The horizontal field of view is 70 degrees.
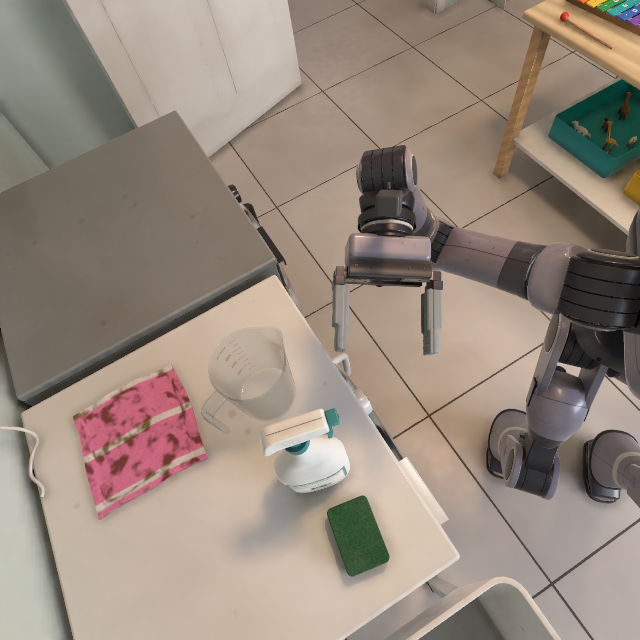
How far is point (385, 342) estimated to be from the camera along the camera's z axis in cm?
176.0

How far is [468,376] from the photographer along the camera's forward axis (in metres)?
1.66

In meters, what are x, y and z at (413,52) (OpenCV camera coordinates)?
(0.528, -1.510, 2.571)

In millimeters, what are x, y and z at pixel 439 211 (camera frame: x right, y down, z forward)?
(531, -482, 2024)

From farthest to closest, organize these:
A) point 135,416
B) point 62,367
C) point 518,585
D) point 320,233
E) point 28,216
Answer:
1. point 320,233
2. point 28,216
3. point 62,367
4. point 135,416
5. point 518,585

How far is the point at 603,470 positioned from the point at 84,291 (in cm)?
144.3

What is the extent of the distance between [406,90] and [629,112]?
1052 millimetres

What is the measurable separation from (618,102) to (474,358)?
1.26 meters

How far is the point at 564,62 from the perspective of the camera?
2.38 metres

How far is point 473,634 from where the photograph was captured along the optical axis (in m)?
0.86

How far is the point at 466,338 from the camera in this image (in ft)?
5.66

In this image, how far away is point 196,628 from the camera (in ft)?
2.16

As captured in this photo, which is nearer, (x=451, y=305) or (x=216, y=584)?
(x=216, y=584)

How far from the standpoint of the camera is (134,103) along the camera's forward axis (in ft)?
6.25

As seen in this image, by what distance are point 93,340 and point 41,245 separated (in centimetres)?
31.8

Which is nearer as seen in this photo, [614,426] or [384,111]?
[614,426]

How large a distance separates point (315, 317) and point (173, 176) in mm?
883

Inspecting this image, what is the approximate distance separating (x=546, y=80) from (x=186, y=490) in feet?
8.47

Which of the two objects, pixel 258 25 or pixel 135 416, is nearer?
pixel 135 416

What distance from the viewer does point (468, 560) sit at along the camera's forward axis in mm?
1388

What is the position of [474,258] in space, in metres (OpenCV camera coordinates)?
(0.241, -0.096, 0.710)

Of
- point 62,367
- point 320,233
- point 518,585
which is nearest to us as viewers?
point 518,585

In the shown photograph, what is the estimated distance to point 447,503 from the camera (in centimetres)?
146.9
